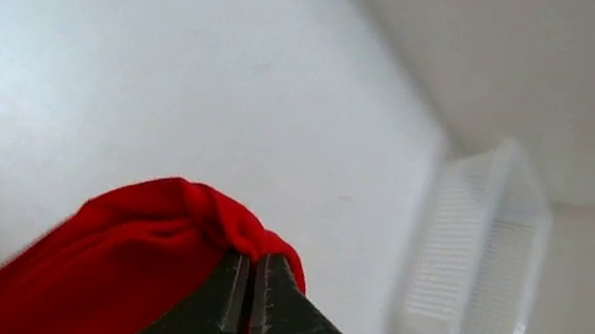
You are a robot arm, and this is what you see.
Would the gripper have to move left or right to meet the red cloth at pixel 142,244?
Left

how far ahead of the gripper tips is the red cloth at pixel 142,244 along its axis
0.5 centimetres

